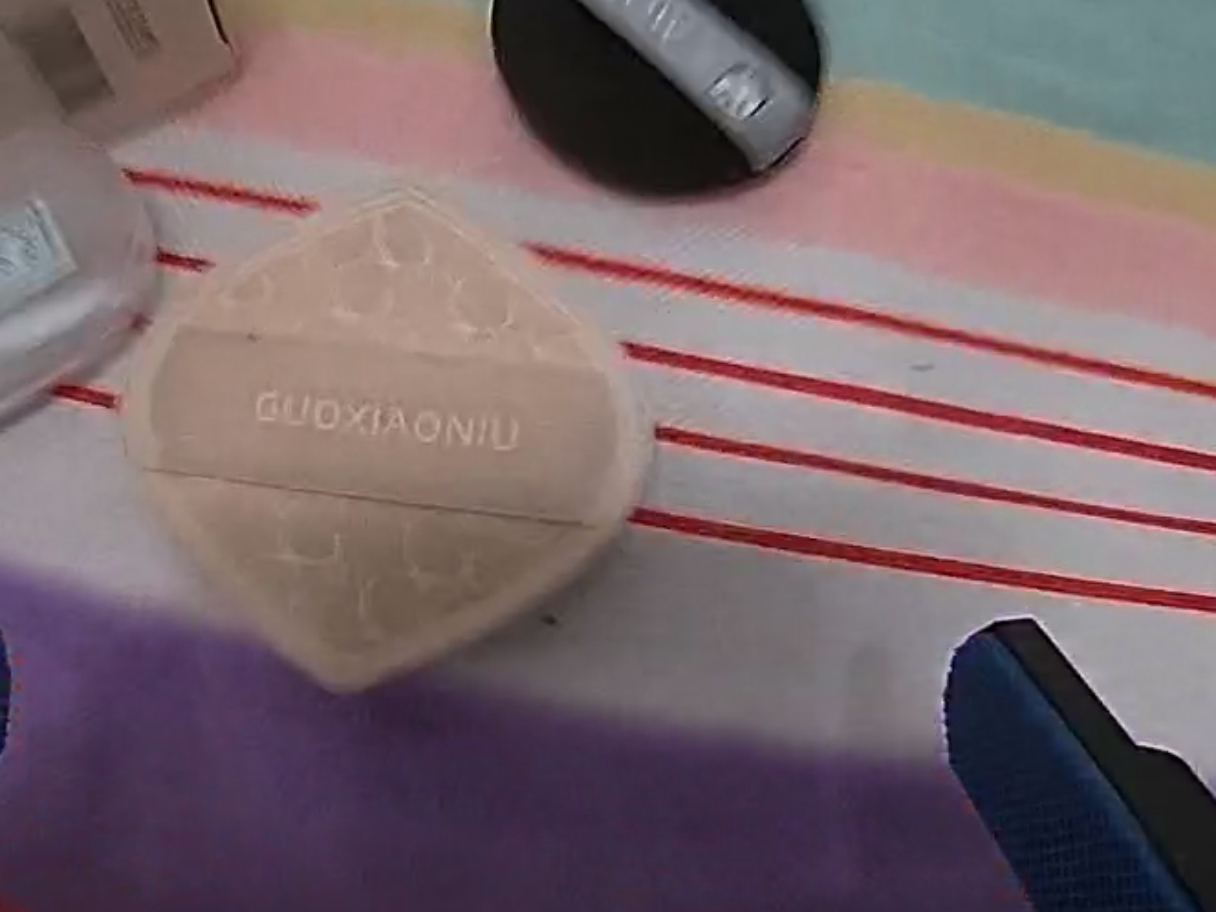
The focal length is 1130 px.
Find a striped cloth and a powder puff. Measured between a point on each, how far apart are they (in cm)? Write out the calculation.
Striped cloth: at (466, 848), depth ≈ 14.0 cm
Powder puff: at (389, 438), depth ≈ 14.4 cm
Offset in the image plane ≈ 5.7 cm
Depth offset = 14.4 − 14.0 = 0.4 cm
Total distance = √(offset in the image plane² + depth offset²) = √(5.7² + 0.4²) = 5.7 cm
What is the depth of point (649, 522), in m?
0.156
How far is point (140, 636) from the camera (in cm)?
15.0
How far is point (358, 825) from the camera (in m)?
0.141
